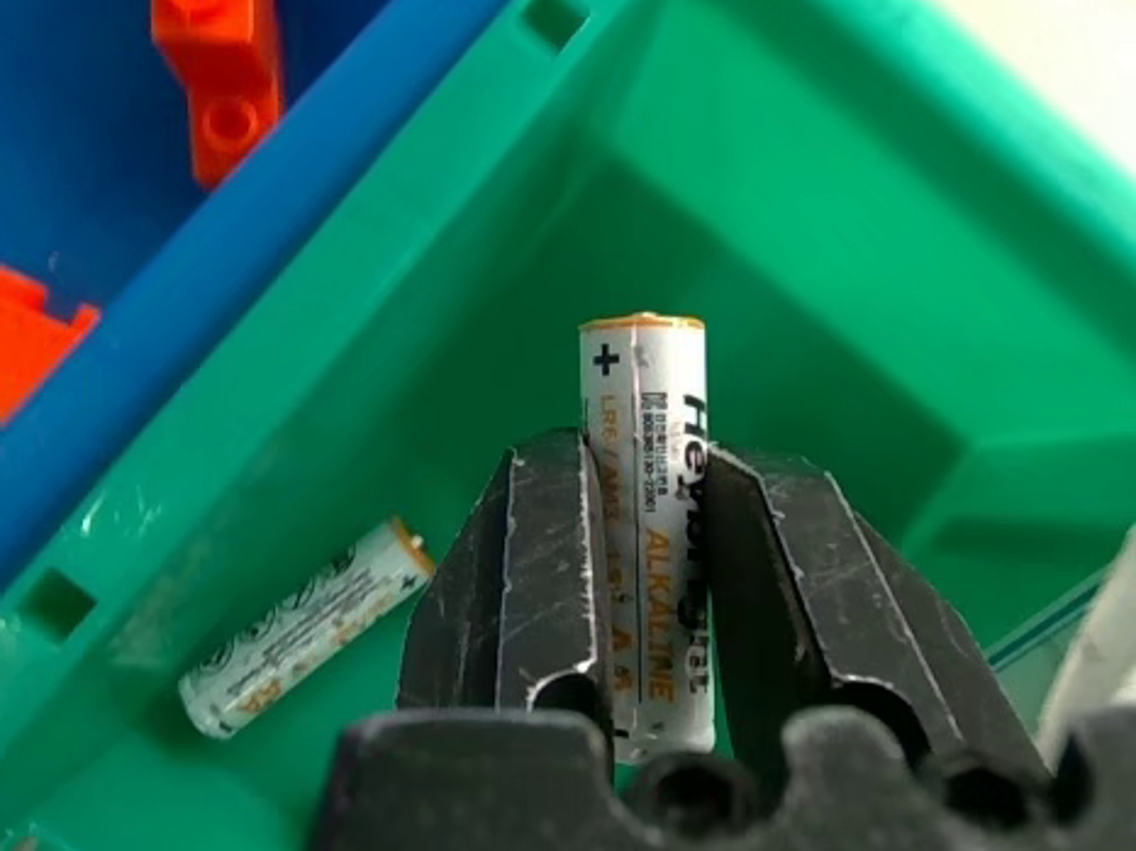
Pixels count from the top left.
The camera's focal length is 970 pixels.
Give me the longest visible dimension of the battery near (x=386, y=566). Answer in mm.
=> 51 mm.
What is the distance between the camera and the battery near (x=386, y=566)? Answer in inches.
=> 6.9 in.
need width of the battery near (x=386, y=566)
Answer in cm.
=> 1.3 cm.
